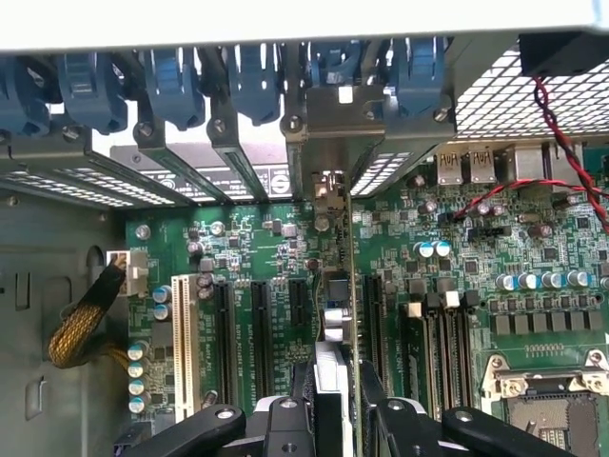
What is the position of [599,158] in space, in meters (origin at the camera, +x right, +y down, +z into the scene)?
(0.165, -0.042, 0.207)

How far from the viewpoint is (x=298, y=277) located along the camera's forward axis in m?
0.210

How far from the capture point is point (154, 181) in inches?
5.90

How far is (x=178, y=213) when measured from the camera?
0.211 meters

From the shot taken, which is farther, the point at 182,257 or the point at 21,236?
the point at 182,257

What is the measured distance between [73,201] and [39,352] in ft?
0.213

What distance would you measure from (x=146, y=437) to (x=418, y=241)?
0.181 m

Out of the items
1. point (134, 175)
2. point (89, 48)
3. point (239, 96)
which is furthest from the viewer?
point (134, 175)

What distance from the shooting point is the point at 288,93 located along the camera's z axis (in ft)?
0.333

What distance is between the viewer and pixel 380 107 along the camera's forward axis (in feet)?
0.335

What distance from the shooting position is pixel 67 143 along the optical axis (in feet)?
0.334

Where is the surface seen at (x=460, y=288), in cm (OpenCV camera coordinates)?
(8.8, 3.2, 21.0)

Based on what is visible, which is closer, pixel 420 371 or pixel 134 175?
pixel 134 175

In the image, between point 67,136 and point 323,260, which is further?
point 323,260

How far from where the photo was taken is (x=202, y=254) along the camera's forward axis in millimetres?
210

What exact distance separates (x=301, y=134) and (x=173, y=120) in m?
0.033

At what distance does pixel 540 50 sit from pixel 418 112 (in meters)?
0.028

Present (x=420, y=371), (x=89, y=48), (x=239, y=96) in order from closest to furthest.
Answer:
(x=89, y=48)
(x=239, y=96)
(x=420, y=371)

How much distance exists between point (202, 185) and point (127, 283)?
6.7 cm

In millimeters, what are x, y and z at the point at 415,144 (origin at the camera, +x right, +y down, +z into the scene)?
(33, -26, 111)

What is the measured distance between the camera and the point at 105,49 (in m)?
0.063

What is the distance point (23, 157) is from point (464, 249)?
20.3 centimetres

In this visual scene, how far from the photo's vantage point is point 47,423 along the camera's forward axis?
0.151 metres
